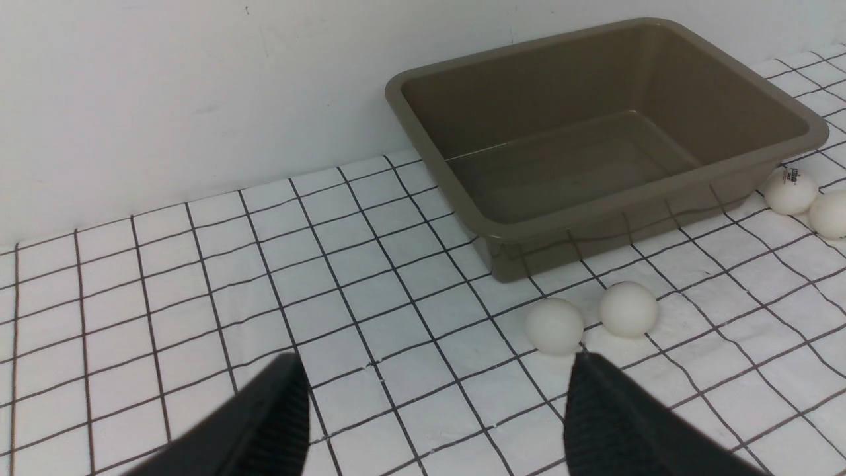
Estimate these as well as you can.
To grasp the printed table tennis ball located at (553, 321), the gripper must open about 1.6 in.
